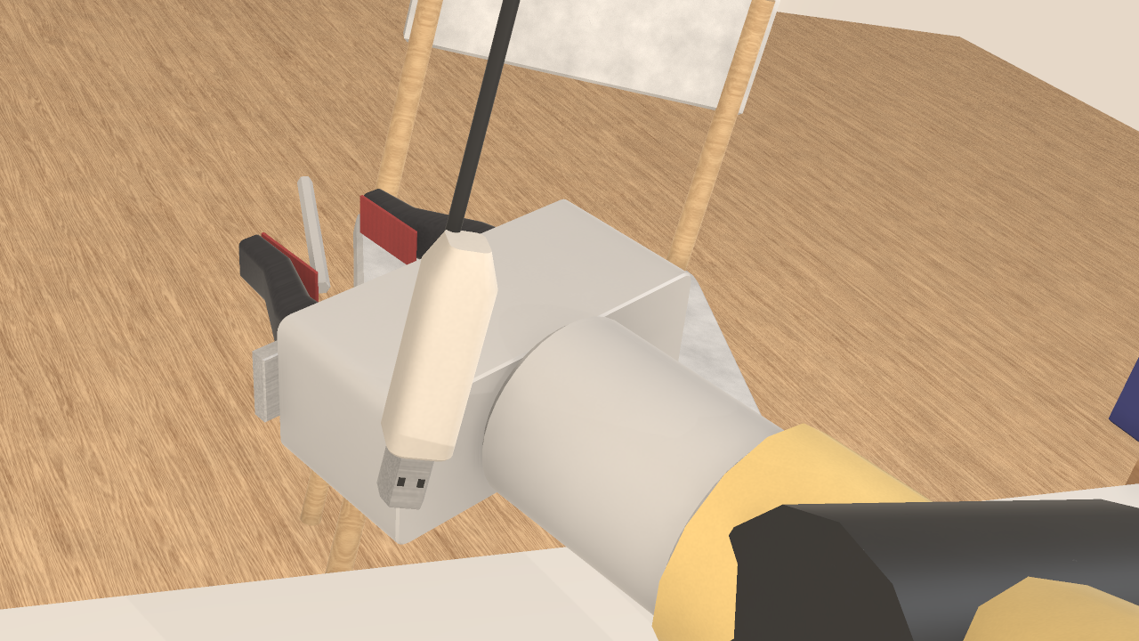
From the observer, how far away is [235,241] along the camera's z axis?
8.792 feet

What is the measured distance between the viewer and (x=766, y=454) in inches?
14.59

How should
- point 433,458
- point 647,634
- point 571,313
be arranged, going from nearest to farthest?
point 433,458 → point 571,313 → point 647,634

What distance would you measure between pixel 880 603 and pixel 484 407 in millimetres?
141

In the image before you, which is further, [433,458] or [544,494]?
[544,494]

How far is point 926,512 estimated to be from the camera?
345 mm

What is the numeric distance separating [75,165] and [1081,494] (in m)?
2.241

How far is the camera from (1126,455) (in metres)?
2.894

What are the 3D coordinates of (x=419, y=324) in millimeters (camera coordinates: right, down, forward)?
(-25, 1, 242)

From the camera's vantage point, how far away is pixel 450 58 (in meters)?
4.053

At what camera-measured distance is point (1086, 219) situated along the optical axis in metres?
4.323

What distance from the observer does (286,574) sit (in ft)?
6.134

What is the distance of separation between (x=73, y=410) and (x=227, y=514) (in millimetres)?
299

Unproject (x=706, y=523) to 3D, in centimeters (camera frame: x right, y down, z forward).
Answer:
(3.4, 5.0, 36.3)

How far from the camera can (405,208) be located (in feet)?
1.656

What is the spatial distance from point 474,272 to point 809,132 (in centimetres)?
421.9

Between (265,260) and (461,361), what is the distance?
0.792ft

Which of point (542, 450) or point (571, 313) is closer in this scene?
point (542, 450)

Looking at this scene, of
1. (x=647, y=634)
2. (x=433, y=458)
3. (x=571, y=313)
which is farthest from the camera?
(x=647, y=634)

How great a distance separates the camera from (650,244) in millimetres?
3217

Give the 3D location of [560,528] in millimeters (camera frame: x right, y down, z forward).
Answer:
(-3, 57, 404)

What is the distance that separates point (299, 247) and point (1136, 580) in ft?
8.148

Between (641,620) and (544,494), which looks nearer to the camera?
(544,494)
